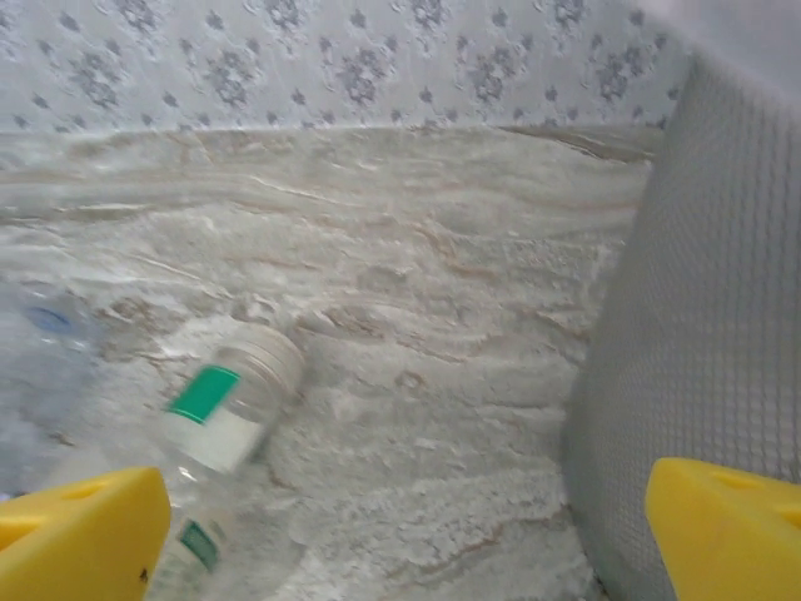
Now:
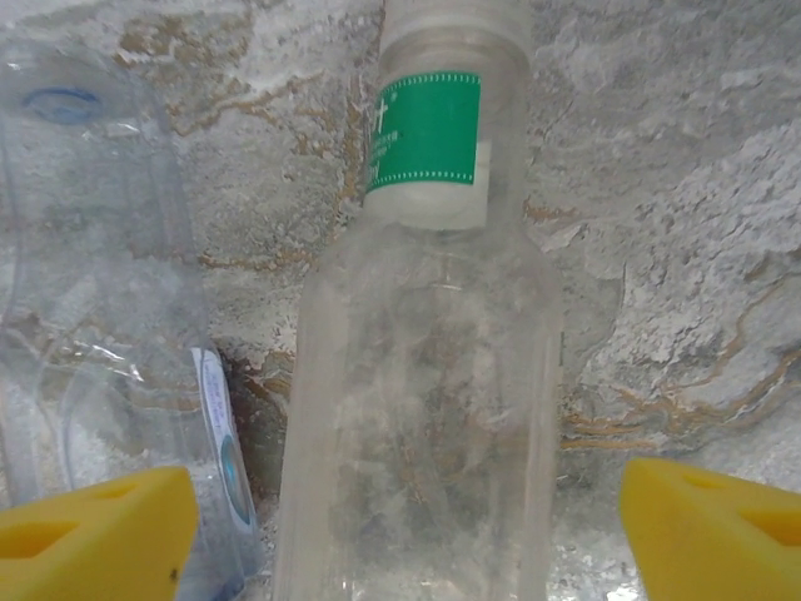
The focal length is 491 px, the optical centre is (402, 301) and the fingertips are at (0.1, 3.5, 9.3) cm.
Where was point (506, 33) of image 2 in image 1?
[273, 363]
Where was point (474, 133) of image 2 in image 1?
[218, 401]
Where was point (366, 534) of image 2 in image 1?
out of view
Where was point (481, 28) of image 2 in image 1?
[256, 356]
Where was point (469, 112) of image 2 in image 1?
[222, 389]
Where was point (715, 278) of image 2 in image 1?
[366, 567]
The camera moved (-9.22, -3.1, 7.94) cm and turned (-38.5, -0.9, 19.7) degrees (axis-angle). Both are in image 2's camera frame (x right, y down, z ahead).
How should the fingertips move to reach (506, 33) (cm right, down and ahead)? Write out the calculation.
Match in image 1: (273, 363)
Lens distortion: small
With the camera's turn undone = (273, 363) rotated by (38.5, 0.9, -19.7) degrees = (235, 59)
Disparity in x = 235 - 506 = -271 px
Pixels from centre = 235 - 402 = -167 px
Depth = (focal length × move right - pixels from centre × move ahead) / disparity = (491 × (-9.22) - (-167) × 7.94) / (-271) = (-4527.02 - (-1325.98)) / (-271) = -3201.04 / (-271) = 11.8 cm
Right of the camera = (x - centre x) × depth / focal length = (506 - 402) × 11.8 / 491 = 2.5 cm
Down from the camera = (y - centre y) × depth / focal length = (33 - 301) × 11.8 / 491 = -6.4 cm
From the fingertips = (right, down, depth) - fingertips = (2.5, -6.4, 11.8) - (0.1, 3.5, 9.3) = (2.4, -9.9, 2.5) cm
Would closing now pinch that exact spot? no
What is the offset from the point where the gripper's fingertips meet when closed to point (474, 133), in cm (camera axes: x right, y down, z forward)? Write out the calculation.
Match in image 1: (218, 401)
Lens distortion: small
With the camera's turn undone = (218, 401) rotated by (38.5, 0.9, -19.7) degrees = (204, 122)
Disparity in x = 204 - 474 = -270 px
Pixels from centre = 204 - 402 = -198 px
Depth = (focal length × move right - pixels from centre × move ahead) / disparity = (491 × (-9.22) - (-198) × 7.94) / (-270) = (-4527.02 - (-1572.12)) / (-270) = -2954.9 / (-270) = 10.9 cm
Right of the camera = (x - centre x) × depth / focal length = (474 - 402) × 10.9 / 491 = 1.6 cm
Down from the camera = (y - centre y) × depth / focal length = (133 - 301) × 10.9 / 491 = -3.7 cm
From the fingertips = (right, down, depth) - fingertips = (1.6, -3.7, 10.9) - (0.1, 3.5, 9.3) = (1.5, -7.2, 1.6) cm
Would closing now pinch that exact spot? no
